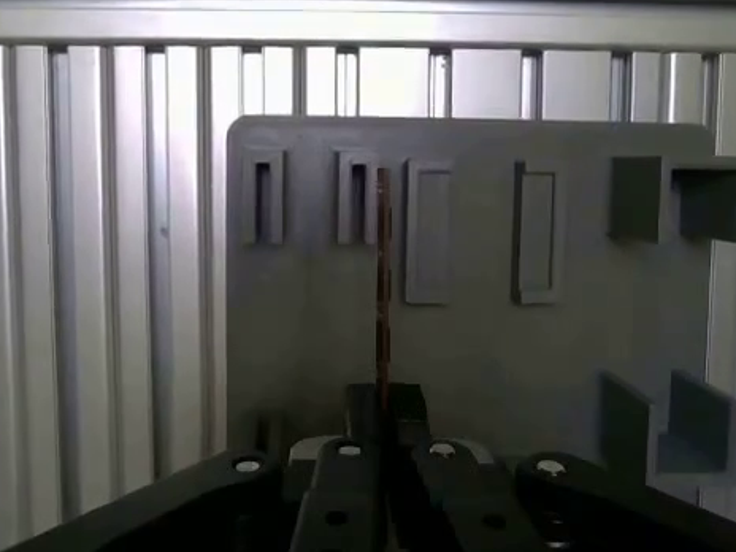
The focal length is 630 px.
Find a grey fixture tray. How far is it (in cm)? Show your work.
Pixel: (552, 257)
Edge pixels: (228, 275), (708, 305)
Apparent span = sqrt((708 - 228)^2 + (305 - 275)^2) = 481 px
True span: about 20.5 cm
Distance from the camera = focal length * true span / apparent span = 630 * 20.5 / 481 = 26.9 cm
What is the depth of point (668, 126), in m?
0.261
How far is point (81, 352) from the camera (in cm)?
26.2
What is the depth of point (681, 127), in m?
0.262
